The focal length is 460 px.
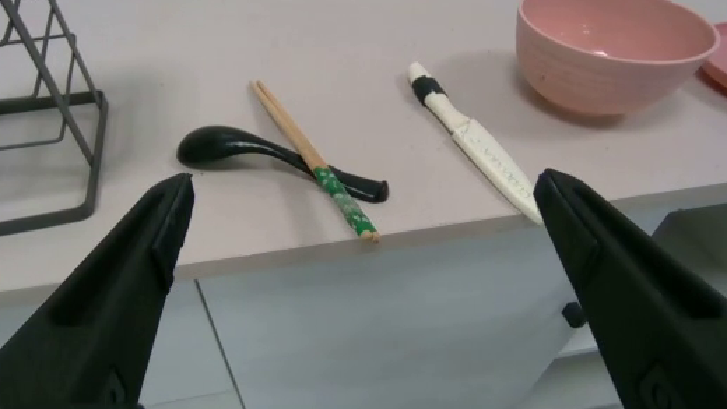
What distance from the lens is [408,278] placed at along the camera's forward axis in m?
0.359

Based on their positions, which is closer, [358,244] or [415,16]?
[358,244]

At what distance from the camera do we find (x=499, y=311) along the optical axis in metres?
0.442

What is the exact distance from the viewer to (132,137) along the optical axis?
1.181 ft

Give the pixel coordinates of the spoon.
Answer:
(225, 147)

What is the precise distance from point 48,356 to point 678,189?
15.47 inches

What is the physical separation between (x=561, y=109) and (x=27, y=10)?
1.998 feet

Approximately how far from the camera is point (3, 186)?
0.314 metres

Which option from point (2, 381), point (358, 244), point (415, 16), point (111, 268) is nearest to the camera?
point (2, 381)

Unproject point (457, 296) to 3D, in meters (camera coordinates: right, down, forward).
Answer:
(0.080, 0.079, 0.399)

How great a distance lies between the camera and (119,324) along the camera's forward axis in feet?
0.259

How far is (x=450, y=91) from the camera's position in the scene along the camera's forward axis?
0.429 m

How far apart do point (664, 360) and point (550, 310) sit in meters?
0.415

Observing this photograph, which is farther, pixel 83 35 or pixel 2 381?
pixel 83 35

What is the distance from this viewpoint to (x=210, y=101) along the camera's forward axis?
15.83 inches

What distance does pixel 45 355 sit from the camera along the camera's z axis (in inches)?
2.69

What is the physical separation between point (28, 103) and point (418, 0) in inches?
17.66

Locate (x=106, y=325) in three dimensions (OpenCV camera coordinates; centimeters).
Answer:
(-4.4, 2.1, 7.5)
